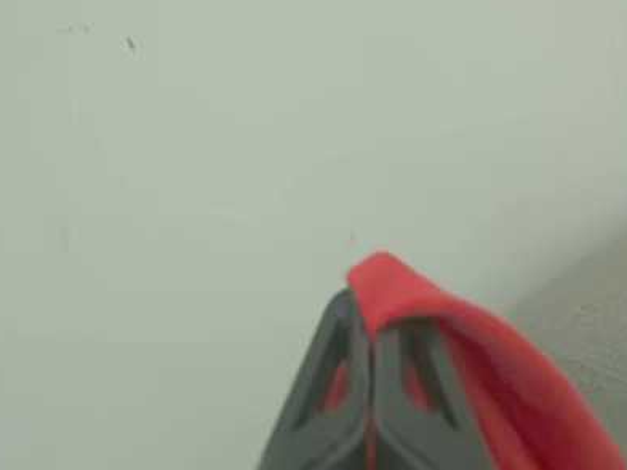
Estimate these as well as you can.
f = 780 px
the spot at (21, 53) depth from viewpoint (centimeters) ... 52.6
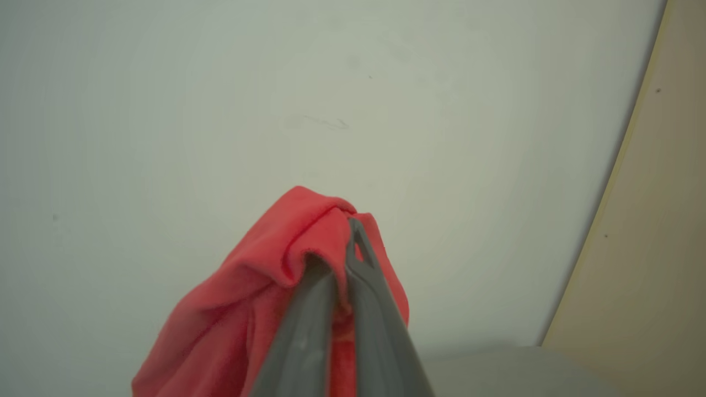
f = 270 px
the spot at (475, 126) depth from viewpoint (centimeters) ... 55.0
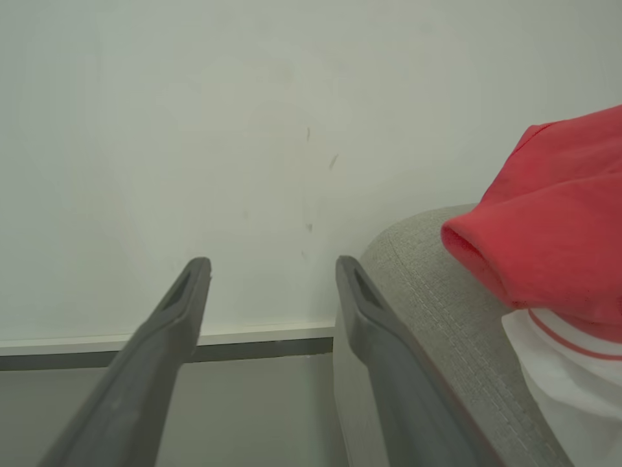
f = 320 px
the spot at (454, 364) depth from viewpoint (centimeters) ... 16.9
